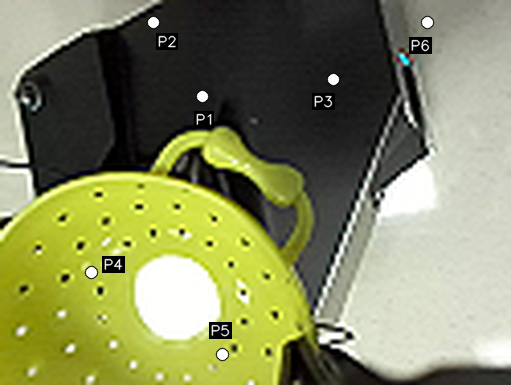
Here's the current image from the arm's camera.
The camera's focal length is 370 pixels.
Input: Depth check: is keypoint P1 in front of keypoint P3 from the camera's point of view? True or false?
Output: False.
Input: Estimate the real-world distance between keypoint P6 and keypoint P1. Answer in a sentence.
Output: I get 16.1 in.
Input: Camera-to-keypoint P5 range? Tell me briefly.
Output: 6.0 in from the camera.
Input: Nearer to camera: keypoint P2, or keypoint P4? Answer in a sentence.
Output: Keypoint P4 sits closer.
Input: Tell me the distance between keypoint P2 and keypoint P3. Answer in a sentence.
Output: The distance is about 13.2 in.
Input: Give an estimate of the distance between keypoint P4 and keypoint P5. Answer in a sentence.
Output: My estimate is 2.5 in.
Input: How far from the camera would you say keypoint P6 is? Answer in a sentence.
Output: It's 24.8 in away.
